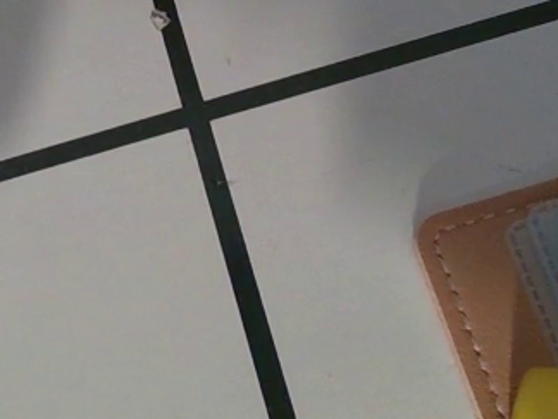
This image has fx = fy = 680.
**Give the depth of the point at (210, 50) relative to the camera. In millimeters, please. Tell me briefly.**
The distance between the lens and the point at (210, 50) is 123 mm.

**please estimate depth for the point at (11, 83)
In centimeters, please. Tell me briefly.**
Seen from the camera, the point at (11, 83) lies at a depth of 12.2 cm.

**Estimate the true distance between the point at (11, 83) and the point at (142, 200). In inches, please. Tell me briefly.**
The point at (142, 200) lies at a distance from the point at (11, 83) of about 1.4 in.

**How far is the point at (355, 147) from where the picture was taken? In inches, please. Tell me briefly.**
From the viewpoint of this photo, the point at (355, 147) is 4.7 in away.

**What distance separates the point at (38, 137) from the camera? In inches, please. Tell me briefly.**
Relative to the camera, the point at (38, 137) sits at a depth of 4.7 in.

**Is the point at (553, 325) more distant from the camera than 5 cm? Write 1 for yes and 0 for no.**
1

